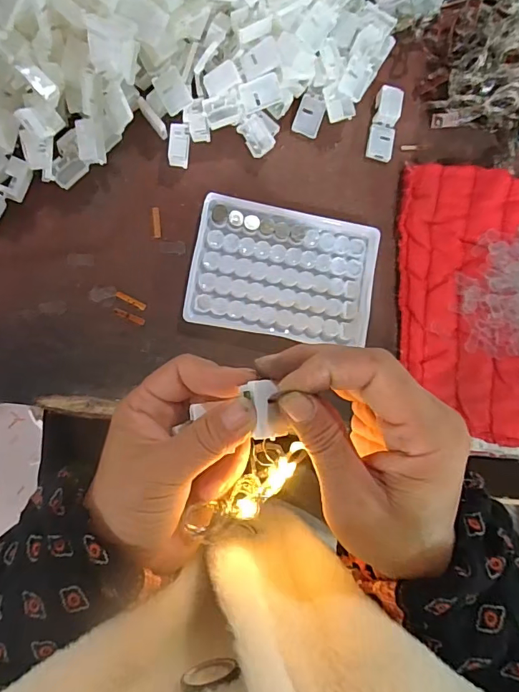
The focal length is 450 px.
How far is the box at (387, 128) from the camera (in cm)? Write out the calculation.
Opposite edges: (392, 86), (376, 161)
True size ≈ 5.9 cm
Size in pixels = √((392 - 376)² + (161 - 86)²) = 77 px
Distance from the camera = focal length · true size / size in pixels = 450 · 5.9 / 77 = 34.5 cm
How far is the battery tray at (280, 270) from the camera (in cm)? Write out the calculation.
Opposite edges: (192, 255), (373, 287)
True size ≈ 13.2 cm
Size in pixels = √((373 - 192)² + (287 - 255)²) = 184 px
Distance from the camera = focal length · true size / size in pixels = 450 · 13.2 / 184 = 32.3 cm
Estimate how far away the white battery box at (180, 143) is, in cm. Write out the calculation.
Opposite edges: (180, 123), (176, 168)
True size ≈ 3.2 cm
Size in pixels = √((180 - 176)² + (168 - 123)²) = 45 px
Distance from the camera = focal length · true size / size in pixels = 450 · 3.2 / 45 = 32.0 cm
